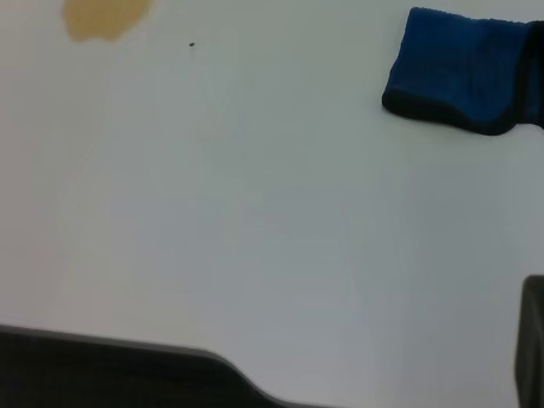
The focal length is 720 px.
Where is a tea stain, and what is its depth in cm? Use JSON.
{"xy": [107, 4], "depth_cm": 62.2}
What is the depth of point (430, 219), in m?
0.52
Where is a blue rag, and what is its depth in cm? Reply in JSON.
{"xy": [477, 75], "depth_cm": 57.2}
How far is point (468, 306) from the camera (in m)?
0.48
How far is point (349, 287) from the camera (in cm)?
48.8
